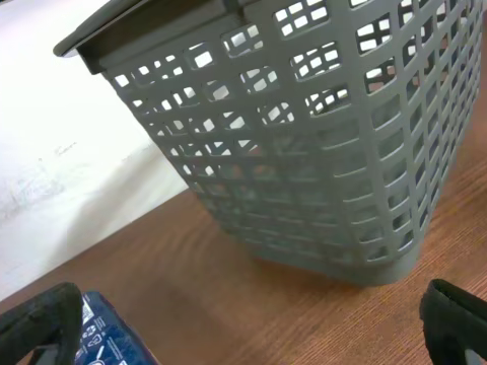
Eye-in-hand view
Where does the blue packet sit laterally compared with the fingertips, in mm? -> 114 mm left
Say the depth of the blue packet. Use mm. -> Approx. 249 mm
